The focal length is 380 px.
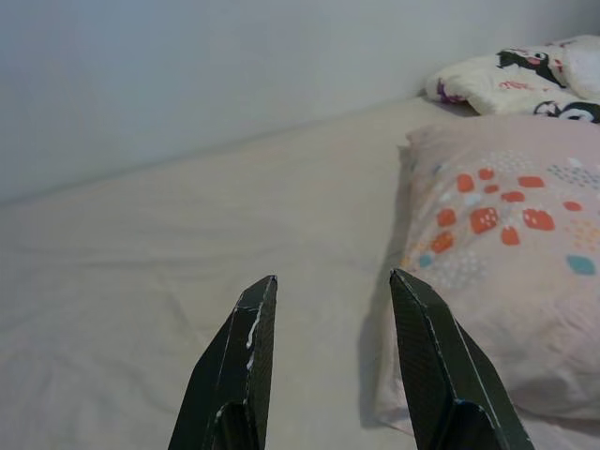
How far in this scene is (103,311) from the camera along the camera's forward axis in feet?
1.781

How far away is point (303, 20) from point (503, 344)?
2.515 ft

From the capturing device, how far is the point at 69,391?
44.9cm

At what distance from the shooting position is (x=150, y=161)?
845mm

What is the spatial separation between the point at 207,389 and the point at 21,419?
49.4 cm

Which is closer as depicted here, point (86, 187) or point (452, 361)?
point (452, 361)

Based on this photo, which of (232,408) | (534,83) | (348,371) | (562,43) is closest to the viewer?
(232,408)

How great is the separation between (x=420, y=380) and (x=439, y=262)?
39.7cm

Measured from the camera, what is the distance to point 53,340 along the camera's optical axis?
0.505 metres

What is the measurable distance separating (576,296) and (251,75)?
28.83 inches

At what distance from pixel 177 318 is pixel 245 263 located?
0.134 meters

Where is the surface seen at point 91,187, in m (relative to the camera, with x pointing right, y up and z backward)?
(-0.438, 0.074, -0.791)

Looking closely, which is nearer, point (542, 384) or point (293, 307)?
point (542, 384)

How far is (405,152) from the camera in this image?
0.876 metres

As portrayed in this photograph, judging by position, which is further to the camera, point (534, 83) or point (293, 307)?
point (534, 83)

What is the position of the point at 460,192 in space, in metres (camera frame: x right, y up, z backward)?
(0.222, 0.044, -0.539)

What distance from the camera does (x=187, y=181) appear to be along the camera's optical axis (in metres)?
0.801

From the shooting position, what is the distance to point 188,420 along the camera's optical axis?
0.067 m

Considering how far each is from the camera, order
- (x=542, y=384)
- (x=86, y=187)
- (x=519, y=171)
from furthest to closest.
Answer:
(x=86, y=187)
(x=519, y=171)
(x=542, y=384)

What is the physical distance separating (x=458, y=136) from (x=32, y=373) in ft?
2.389

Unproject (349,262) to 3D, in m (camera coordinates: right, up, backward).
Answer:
(0.073, -0.062, -0.606)

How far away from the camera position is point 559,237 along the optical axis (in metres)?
0.431

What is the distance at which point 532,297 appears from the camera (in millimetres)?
386
